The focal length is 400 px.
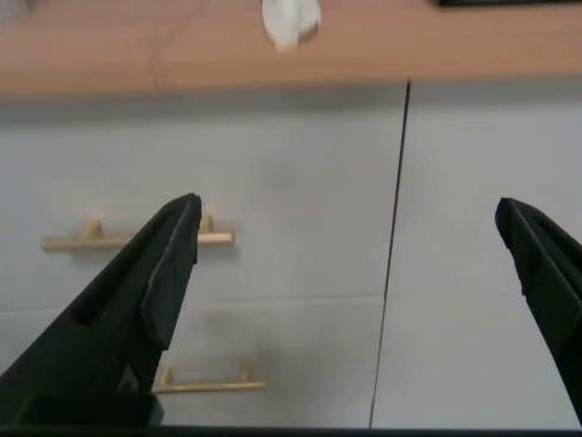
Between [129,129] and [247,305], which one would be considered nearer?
[129,129]

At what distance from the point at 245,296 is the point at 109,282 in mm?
319

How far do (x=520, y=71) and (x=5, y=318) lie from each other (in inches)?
19.54

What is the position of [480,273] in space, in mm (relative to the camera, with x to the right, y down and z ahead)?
(194, 57, 389)

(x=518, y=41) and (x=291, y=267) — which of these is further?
(x=291, y=267)

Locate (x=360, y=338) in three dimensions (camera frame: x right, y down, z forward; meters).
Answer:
(0.083, 0.142, 0.464)

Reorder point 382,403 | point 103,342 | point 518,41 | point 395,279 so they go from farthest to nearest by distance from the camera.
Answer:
1. point 382,403
2. point 395,279
3. point 518,41
4. point 103,342

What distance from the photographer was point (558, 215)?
0.333 metres

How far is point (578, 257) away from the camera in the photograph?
8.9 centimetres

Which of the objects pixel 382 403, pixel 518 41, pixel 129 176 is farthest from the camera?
pixel 382 403

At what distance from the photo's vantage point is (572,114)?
0.263m

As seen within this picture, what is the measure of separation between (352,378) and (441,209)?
0.313 m

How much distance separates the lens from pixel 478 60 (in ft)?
0.730

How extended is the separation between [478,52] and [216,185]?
0.646ft

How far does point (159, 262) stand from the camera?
0.095 m

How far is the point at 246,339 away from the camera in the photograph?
0.456m

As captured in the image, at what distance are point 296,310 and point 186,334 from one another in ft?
0.416

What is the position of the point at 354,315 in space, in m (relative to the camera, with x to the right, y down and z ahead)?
(0.070, 0.106, 0.431)

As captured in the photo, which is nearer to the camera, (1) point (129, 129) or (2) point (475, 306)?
(1) point (129, 129)

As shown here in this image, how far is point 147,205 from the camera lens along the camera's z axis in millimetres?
314

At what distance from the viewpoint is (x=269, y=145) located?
27.9 cm

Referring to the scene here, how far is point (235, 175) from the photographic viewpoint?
0.973 feet

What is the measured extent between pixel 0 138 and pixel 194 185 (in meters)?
0.124
